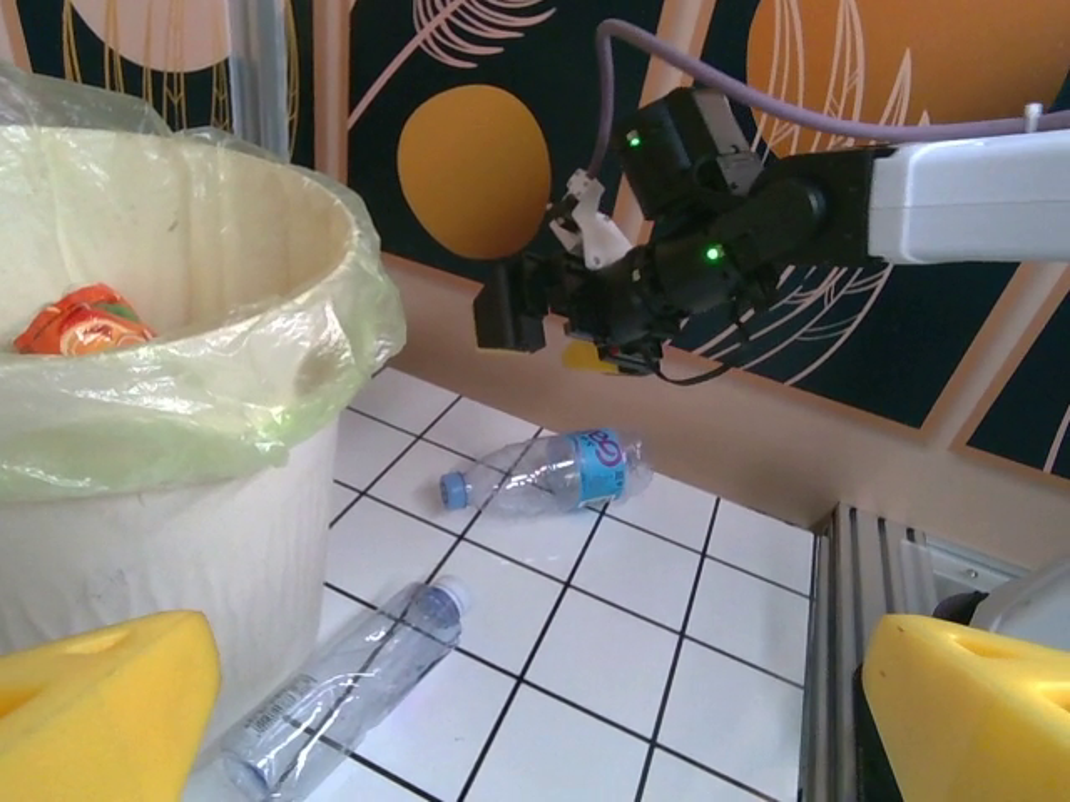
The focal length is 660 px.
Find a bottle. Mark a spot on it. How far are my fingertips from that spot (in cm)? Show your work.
Where the fingertips would meet: at (541, 645), depth ≈ 9.4 cm
Bottle: at (355, 680), depth ≈ 44.3 cm
Forward = object depth - fingertip depth = 44.3 - 9.4 = 34.9 cm
Right of the fingertips ≈ -12.0 cm
Down from the fingertips ≈ 15.2 cm
Distance = sqrt(forward^2 + right^2 + down^2) = sqrt(34.9^2 + (-12.0)^2 + 15.2^2) = 39.9 cm
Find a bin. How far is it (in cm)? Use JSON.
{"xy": [164, 463], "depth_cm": 23.4}
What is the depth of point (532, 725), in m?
0.44
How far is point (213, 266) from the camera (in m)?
0.43
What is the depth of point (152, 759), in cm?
7.9
